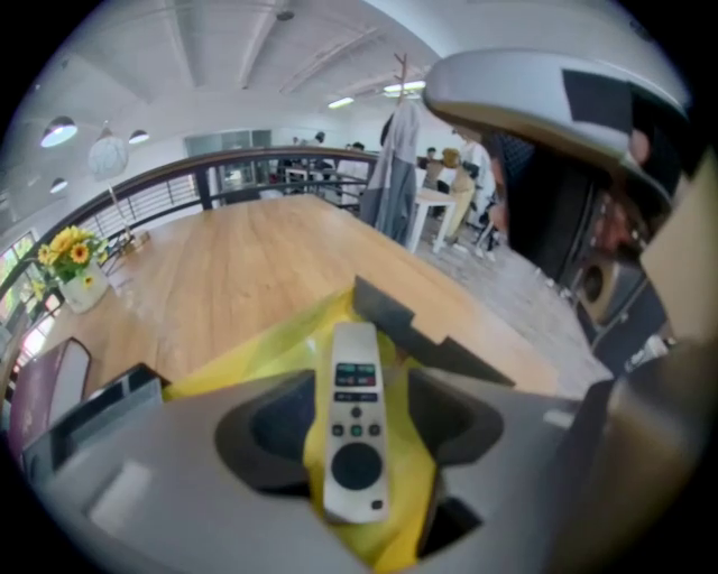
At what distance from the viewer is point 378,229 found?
104.2cm

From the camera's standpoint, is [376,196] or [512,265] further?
[512,265]

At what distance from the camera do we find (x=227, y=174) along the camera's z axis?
4113mm

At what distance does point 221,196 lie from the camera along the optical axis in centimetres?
69.9

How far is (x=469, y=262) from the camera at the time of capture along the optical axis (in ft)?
6.935

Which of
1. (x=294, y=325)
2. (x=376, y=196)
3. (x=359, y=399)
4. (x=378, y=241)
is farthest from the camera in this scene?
(x=376, y=196)

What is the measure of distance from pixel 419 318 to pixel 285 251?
26.8cm

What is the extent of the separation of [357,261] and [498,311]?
6.008 ft

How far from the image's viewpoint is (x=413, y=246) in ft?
5.392

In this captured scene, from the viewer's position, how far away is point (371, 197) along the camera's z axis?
0.952 meters

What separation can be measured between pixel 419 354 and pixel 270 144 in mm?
6889

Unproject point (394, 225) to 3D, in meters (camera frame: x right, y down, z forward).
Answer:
(0.247, -0.434, 1.132)

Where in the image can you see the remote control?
[357,432]

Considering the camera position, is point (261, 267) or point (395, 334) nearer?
point (395, 334)

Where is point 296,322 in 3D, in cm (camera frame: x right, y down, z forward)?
(-5.7, 3.2, 14.9)

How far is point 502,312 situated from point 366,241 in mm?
1807

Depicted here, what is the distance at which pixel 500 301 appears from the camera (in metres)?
1.551

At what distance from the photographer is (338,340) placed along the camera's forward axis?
0.500ft
